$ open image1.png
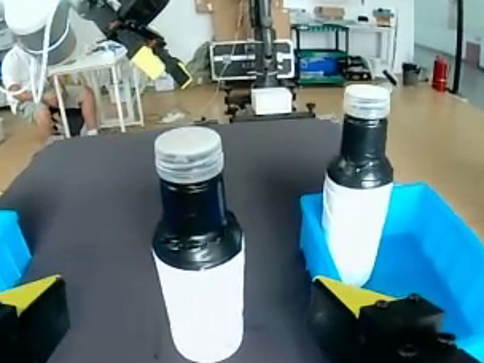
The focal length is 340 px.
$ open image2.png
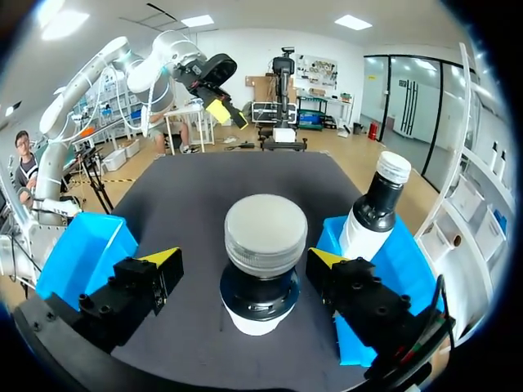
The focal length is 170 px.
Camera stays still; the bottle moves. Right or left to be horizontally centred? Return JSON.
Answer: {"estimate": "left"}
